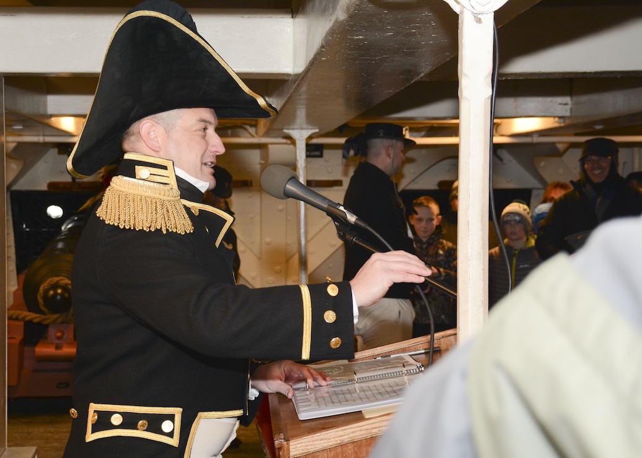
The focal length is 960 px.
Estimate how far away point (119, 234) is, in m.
2.064
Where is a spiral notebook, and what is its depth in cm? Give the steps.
Location: (356, 387)
Opposite edges: (293, 402), (423, 367)
Apparent size = √((423 - 293)² + (402 - 367)²) = 135 px
Actual size ≈ 31.5 cm
Depth = focal length × actual size / apparent size = 960 × 31.5 / 135 = 224.0 cm
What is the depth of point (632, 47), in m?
3.189
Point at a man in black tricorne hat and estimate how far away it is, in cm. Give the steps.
Location: (386, 223)
Opposite edges: (376, 122), (384, 344)
Apparent size = √((384 - 376)² + (344 - 122)²) = 222 px
Actual size ≈ 98.8 cm
Depth = focal length × actual size / apparent size = 960 × 98.8 / 222 = 427.2 cm
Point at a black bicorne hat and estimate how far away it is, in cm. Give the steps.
Location: (375, 133)
Opposite edges: (343, 145), (403, 130)
Apparent size = √((403 - 343)² + (145 - 130)²) = 62 px
Actual size ≈ 28.3 cm
Depth = focal length × actual size / apparent size = 960 × 28.3 / 62 = 438.2 cm
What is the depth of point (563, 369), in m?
1.079
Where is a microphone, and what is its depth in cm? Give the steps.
Location: (300, 192)
Opposite edges: (261, 174), (367, 226)
Apparent size = √((367 - 261)² + (226 - 174)²) = 118 px
Actual size ≈ 28.4 cm
Depth = focal length × actual size / apparent size = 960 × 28.4 / 118 = 231.1 cm
